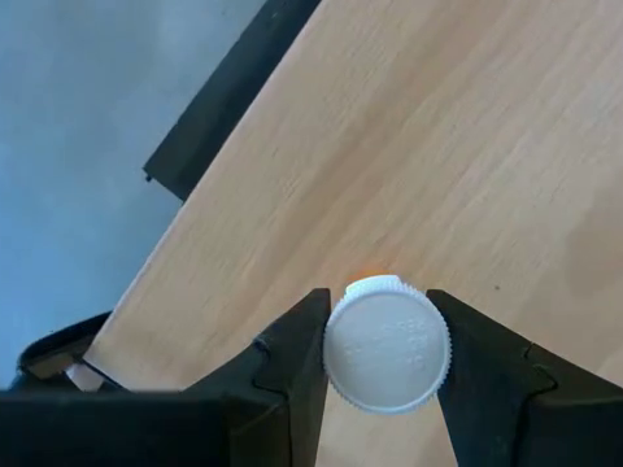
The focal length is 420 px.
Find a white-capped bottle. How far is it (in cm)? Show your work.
Position in the image: (386, 349)
Opposite edges: (351, 404), (421, 291)
Span in the image = √((421 − 351)² + (404 − 291)²) = 133 px
Physical span ≈ 2.6 cm
Distance from the camera = focal length × physical span ÷ span in the image = 420 × 2.6 ÷ 133 = 8.2 cm
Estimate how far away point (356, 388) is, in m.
0.082
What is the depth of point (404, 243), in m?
0.143
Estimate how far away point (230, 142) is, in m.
0.143
